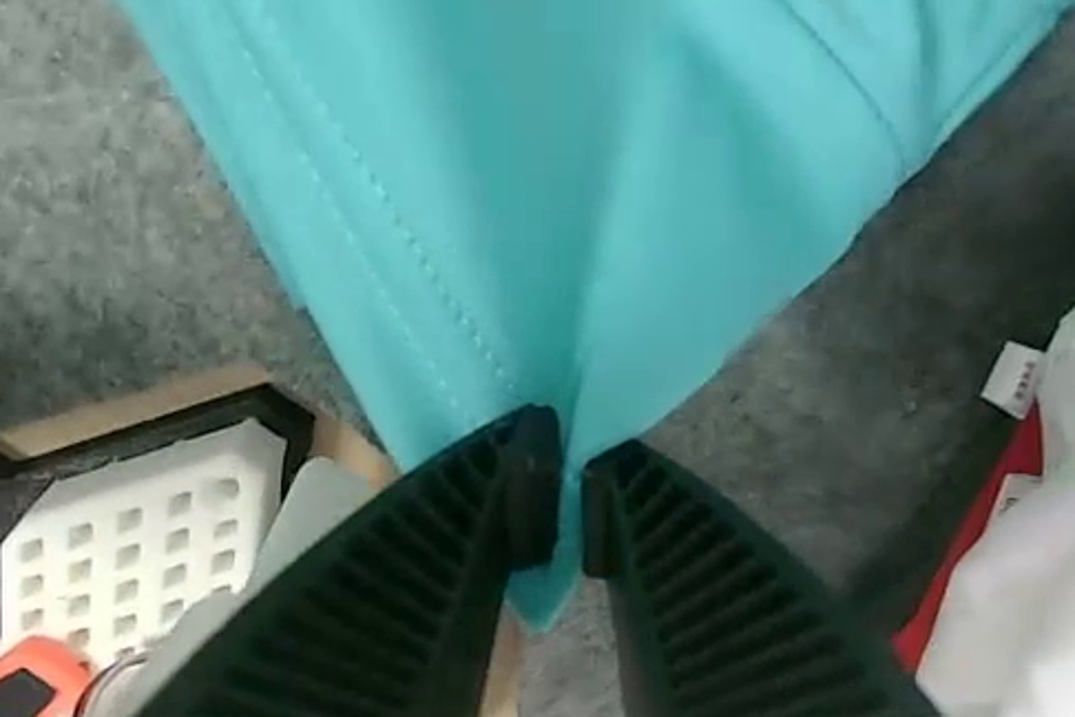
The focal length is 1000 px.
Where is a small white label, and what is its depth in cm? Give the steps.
Location: (1009, 388)
Endpoints: (1001, 408), (1031, 348)
Apparent span = √((1031 − 1001)² + (408 − 348)²) = 67 px
Physical span ≈ 1.4 cm
Distance = focal length × physical span ÷ apparent span = 1000 × 1.4 ÷ 67 = 20.9 cm
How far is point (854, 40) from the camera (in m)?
0.17
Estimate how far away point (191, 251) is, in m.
0.20
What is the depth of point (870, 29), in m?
0.17
